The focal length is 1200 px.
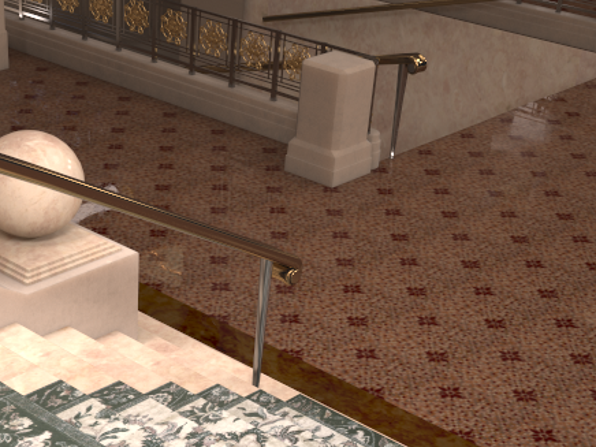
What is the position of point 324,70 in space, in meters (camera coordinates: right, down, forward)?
(0.17, -1.02, 8.58)

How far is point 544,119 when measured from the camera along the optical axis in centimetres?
1045

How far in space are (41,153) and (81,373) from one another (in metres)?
1.10

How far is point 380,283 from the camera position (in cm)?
739

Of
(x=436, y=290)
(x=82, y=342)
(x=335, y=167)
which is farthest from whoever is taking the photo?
(x=335, y=167)

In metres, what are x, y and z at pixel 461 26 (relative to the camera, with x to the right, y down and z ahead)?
(1.66, -1.99, 13.29)

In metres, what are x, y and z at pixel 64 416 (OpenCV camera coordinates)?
(-0.84, 0.69, 4.25)

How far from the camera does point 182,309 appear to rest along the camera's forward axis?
6882 millimetres

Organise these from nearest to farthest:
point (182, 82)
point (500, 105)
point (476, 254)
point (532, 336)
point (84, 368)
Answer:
1. point (84, 368)
2. point (532, 336)
3. point (476, 254)
4. point (182, 82)
5. point (500, 105)

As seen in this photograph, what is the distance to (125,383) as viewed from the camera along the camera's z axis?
4742mm

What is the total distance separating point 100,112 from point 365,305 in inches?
147

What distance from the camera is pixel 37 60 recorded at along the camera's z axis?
36.5 feet

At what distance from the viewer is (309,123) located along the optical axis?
878 centimetres

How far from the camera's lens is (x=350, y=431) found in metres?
5.57

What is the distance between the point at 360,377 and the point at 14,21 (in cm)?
641

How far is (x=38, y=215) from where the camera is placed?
5335 millimetres

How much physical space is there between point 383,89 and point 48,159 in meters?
9.09

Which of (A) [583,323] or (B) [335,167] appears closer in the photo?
(A) [583,323]

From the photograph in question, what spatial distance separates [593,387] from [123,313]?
2.51 m

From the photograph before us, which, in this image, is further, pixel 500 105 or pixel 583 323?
pixel 500 105

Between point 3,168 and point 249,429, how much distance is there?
1.46 metres

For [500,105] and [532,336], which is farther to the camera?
[500,105]

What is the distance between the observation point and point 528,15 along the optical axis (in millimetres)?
12816
